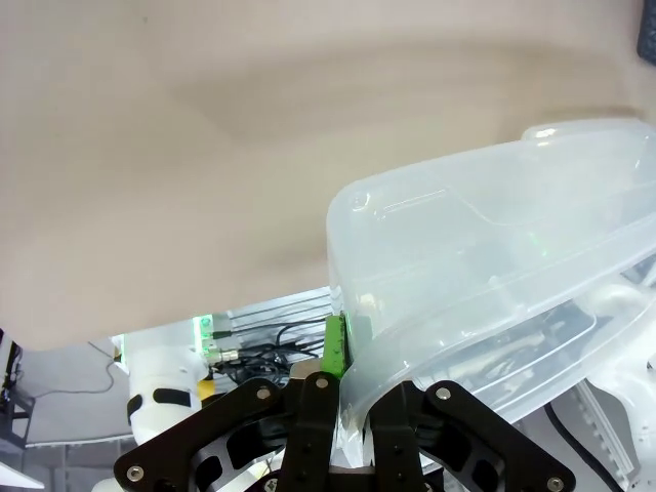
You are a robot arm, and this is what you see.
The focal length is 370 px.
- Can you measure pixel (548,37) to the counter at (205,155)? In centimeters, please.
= 36.3
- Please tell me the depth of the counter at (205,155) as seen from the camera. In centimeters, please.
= 29.8
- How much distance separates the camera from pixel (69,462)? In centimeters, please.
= 230.7
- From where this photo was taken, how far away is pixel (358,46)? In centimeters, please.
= 26.8
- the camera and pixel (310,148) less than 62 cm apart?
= yep
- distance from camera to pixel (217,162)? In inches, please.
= 12.0
